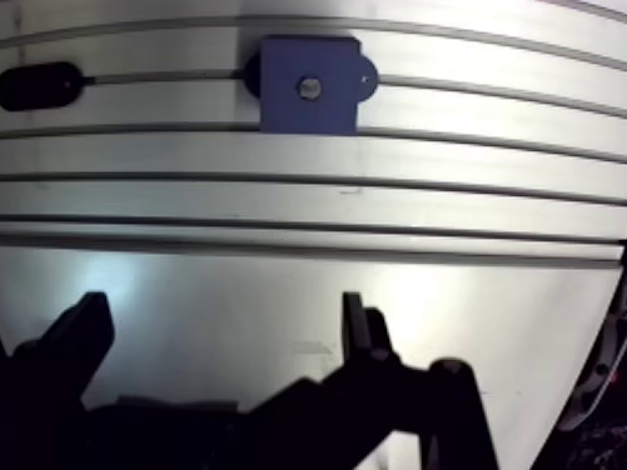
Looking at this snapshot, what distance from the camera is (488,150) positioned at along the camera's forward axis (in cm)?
44.1

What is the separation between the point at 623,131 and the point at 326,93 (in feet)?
1.071

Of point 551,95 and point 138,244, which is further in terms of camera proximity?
point 138,244

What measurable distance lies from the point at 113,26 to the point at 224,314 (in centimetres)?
32.4

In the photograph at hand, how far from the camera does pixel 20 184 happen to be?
0.460 m

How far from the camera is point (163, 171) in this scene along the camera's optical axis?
461mm

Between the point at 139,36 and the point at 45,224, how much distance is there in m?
0.240

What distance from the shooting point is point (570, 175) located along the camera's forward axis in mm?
447

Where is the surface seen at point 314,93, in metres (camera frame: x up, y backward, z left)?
(0.107, -0.352, -0.001)

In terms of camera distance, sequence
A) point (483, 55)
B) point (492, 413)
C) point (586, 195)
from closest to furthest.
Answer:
point (483, 55) < point (586, 195) < point (492, 413)

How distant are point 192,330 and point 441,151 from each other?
0.333m

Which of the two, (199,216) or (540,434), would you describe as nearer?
(199,216)

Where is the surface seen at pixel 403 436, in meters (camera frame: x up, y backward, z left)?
(-0.278, -0.612, -0.125)

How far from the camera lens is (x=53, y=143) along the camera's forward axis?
44.0 centimetres

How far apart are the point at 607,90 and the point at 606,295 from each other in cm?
24.6

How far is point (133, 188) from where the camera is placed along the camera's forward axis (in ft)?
1.522

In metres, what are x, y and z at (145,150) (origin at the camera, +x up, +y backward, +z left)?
(0.083, -0.446, 0.164)

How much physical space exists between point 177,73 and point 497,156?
1.039 feet

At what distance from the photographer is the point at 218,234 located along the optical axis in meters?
0.488

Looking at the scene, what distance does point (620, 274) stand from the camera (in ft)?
1.590

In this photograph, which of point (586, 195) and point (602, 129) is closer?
point (602, 129)

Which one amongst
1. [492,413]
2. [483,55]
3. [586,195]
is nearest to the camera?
[483,55]

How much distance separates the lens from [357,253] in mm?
491
